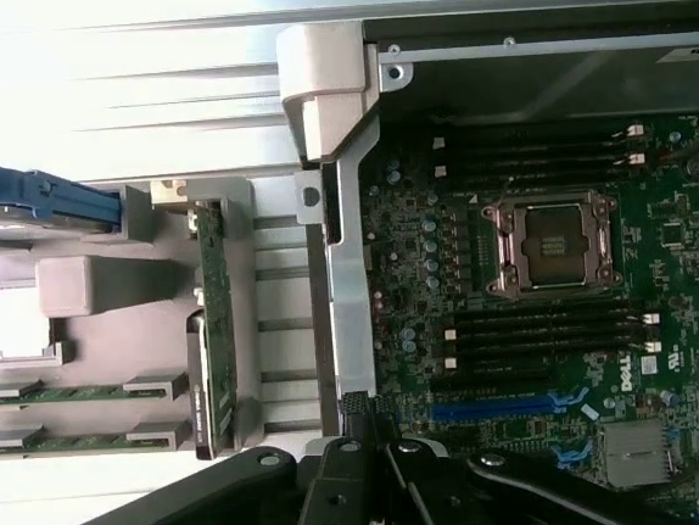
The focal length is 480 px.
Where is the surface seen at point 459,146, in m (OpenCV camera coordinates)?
(0.081, -0.085, 0.355)

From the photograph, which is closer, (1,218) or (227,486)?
(227,486)

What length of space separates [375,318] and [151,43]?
275 mm

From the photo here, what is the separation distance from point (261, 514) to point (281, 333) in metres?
0.279

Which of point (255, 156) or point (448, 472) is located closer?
point (448, 472)

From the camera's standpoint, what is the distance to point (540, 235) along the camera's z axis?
355mm

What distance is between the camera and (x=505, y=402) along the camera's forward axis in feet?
1.165

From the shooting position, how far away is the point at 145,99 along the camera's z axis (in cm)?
36.9

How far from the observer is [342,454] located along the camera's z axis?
0.103 m

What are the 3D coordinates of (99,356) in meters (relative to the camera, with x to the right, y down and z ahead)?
(-0.190, 0.071, 0.358)

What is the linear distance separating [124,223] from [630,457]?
400mm

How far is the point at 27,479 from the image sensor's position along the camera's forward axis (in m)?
0.364

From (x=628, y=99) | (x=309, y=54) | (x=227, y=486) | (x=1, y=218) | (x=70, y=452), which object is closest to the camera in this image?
(x=227, y=486)

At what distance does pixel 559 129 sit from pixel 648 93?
6.0cm

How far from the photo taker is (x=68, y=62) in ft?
1.205

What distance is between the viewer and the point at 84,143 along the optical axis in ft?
1.208

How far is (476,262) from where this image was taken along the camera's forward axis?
357 millimetres

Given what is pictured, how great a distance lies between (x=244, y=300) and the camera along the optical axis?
0.365 metres

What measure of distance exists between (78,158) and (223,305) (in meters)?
0.171

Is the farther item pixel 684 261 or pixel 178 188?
pixel 684 261

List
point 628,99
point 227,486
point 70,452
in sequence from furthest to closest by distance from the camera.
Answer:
point 70,452, point 628,99, point 227,486

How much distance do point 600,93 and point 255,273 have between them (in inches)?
10.59

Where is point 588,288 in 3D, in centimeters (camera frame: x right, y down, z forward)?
(17.8, 1.9, 35.7)
